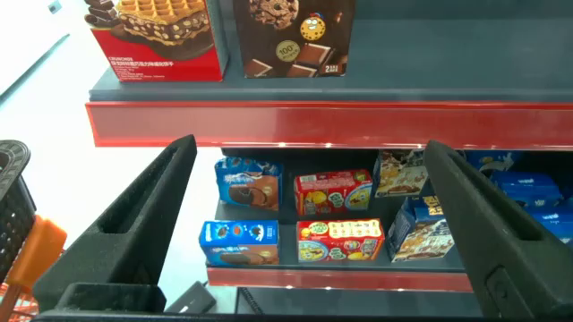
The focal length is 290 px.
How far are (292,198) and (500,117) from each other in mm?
422

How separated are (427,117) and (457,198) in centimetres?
15.2

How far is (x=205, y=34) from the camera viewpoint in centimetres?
21.8

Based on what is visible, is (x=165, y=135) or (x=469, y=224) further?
(x=165, y=135)

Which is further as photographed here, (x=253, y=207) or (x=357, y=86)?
(x=253, y=207)

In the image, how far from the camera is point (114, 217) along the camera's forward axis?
82 mm

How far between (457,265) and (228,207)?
448 mm

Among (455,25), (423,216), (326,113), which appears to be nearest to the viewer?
(326,113)

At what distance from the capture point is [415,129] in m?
0.240

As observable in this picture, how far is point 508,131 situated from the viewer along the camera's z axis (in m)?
0.236

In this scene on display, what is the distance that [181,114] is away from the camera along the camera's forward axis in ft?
0.780

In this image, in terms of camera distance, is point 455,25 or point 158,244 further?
point 455,25

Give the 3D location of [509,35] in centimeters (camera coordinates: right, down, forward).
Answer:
(22.6, -13.3, 29.9)

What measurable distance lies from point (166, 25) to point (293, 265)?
43.5cm

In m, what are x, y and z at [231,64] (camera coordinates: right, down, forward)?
(-0.051, -0.089, 0.262)

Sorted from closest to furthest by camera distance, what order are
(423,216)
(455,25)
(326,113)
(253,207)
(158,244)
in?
(158,244)
(326,113)
(455,25)
(423,216)
(253,207)

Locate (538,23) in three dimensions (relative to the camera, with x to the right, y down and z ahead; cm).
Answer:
(27.1, -15.3, 31.8)

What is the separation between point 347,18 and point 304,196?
38.6 centimetres

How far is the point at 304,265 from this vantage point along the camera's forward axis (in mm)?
528

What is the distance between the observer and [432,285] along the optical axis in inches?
21.54

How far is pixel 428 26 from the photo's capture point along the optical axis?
1.026 ft

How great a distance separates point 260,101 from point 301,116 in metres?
0.035

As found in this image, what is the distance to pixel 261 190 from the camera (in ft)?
1.864
